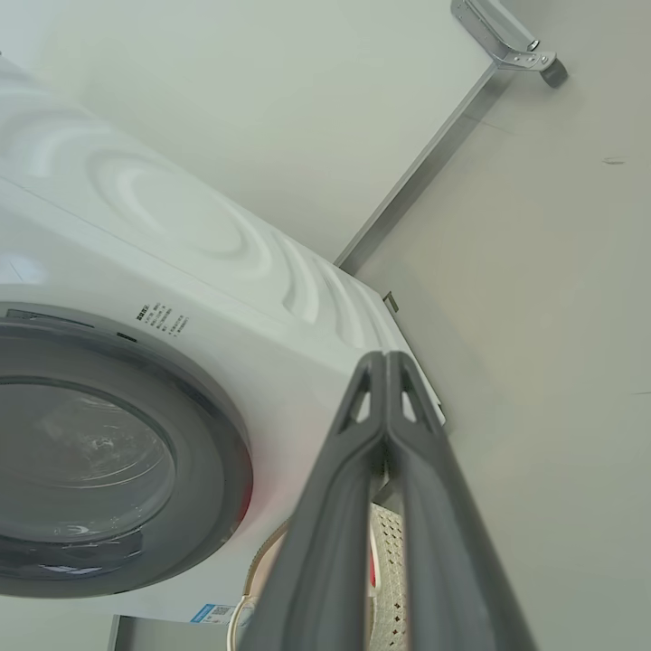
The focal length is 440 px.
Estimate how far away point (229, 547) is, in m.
0.722
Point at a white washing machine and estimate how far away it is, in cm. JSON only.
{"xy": [78, 349], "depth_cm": 45.3}
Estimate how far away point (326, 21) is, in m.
0.895
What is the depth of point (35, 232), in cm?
41.7
